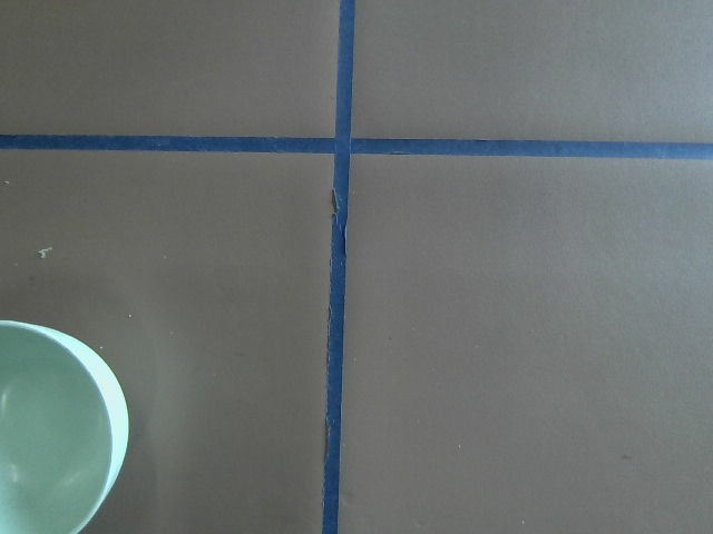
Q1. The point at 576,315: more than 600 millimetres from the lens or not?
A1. no

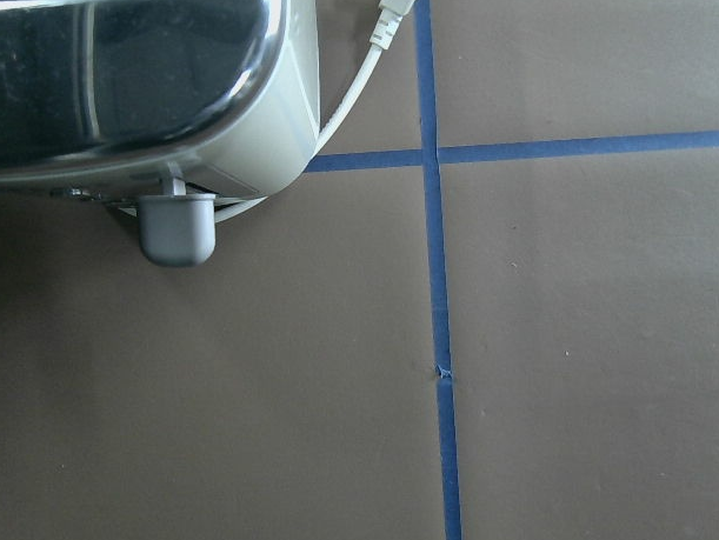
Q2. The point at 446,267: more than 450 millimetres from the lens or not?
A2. no

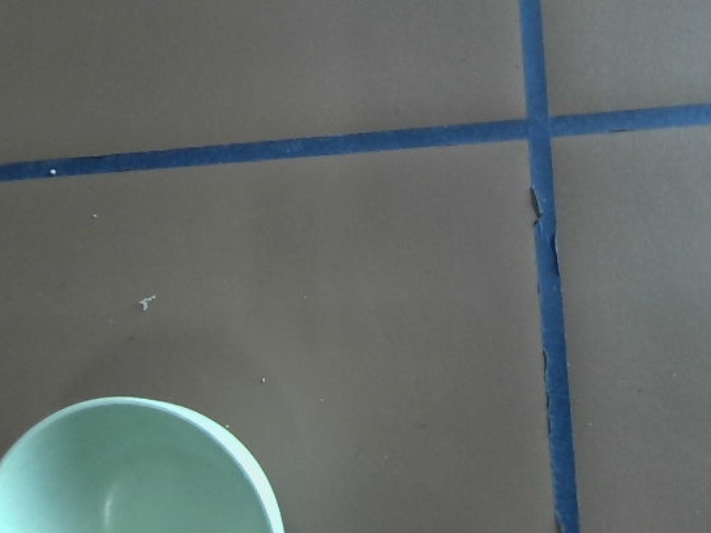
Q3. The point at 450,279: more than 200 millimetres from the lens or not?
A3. yes

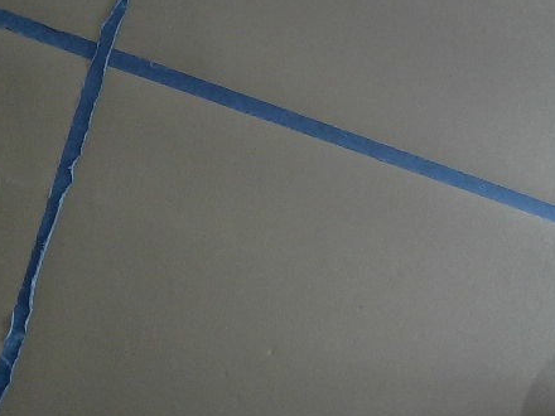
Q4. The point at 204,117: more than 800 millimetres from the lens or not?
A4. no

